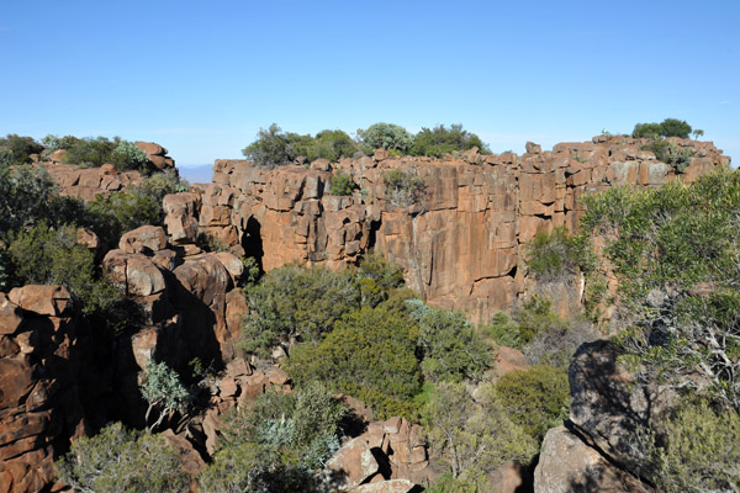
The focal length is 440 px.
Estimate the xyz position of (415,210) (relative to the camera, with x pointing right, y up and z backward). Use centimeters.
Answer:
(305, 247, -3000)

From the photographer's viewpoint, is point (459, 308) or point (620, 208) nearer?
point (620, 208)

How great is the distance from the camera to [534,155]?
3469 cm

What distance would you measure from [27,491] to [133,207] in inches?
677

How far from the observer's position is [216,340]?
64.6 ft

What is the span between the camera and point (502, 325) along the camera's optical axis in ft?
96.8

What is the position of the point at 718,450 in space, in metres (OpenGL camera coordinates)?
(5.50, -3.22, -6.99)

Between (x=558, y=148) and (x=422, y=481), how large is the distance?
32.4 metres

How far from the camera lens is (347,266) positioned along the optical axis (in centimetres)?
2733

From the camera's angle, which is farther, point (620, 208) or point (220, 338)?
point (220, 338)

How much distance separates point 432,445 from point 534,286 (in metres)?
20.5

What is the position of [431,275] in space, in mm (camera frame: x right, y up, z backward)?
(4264, -2024, -30922)

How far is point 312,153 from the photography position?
3950 cm

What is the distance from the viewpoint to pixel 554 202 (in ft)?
106

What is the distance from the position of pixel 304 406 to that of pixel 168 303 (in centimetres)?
653

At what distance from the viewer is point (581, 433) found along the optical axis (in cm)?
1014

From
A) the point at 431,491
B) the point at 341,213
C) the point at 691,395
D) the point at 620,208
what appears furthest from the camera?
the point at 341,213

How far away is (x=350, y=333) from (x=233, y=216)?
521 inches

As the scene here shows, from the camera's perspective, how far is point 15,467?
979 cm

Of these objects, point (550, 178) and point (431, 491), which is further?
point (550, 178)

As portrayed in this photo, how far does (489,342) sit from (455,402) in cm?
847

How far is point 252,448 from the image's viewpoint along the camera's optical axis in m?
10.8

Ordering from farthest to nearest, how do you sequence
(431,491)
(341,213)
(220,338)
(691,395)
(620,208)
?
(341,213), (220,338), (431,491), (620,208), (691,395)
